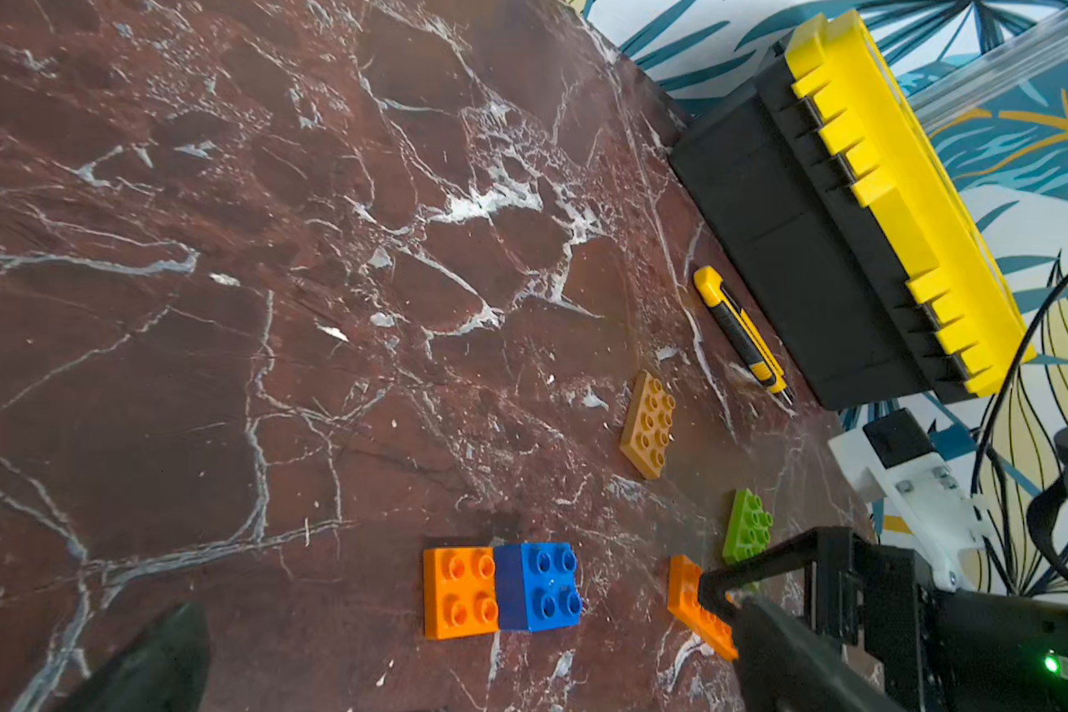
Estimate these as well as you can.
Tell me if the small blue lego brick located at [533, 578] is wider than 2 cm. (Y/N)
Y
